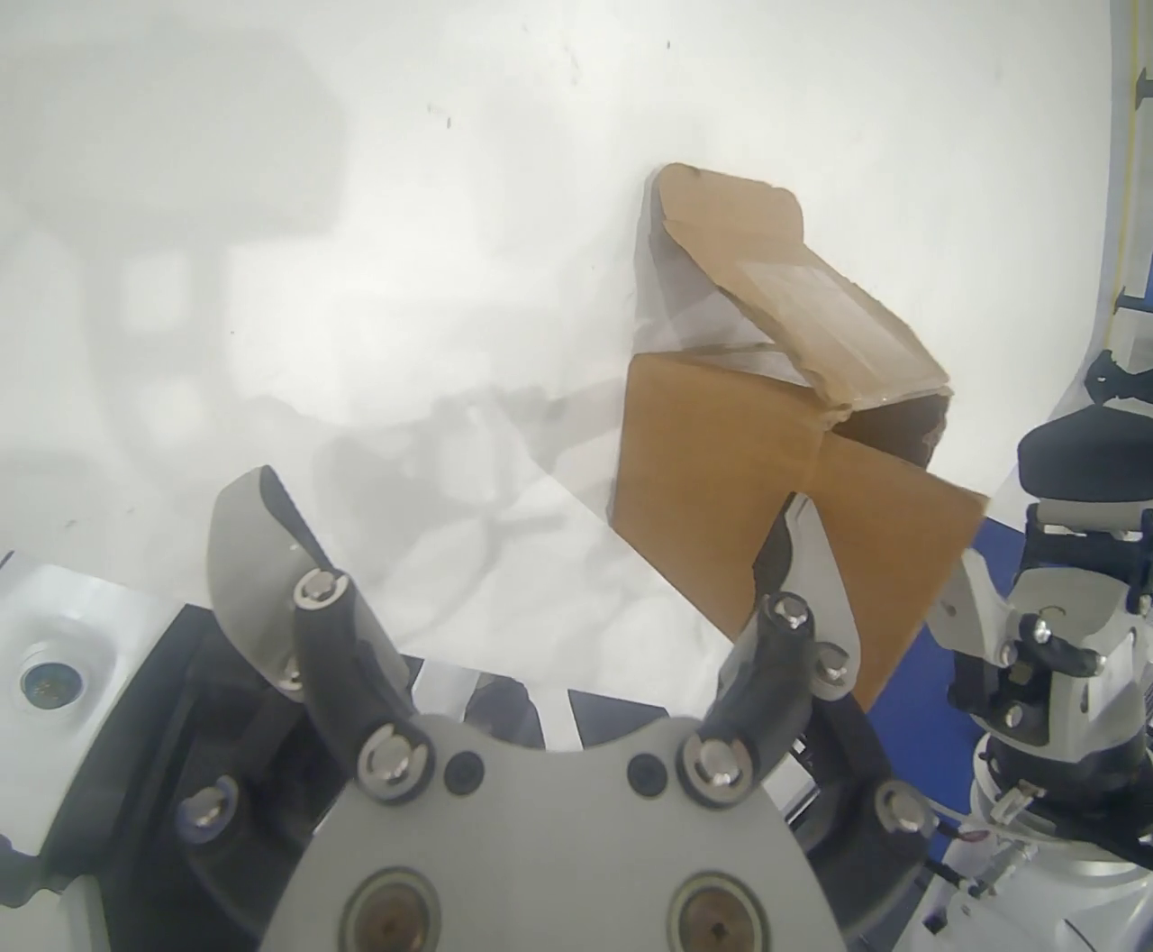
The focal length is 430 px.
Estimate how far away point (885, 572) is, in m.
0.111
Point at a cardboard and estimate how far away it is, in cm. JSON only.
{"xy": [718, 444], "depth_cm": 14.0}
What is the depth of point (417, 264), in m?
0.120
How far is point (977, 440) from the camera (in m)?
0.389
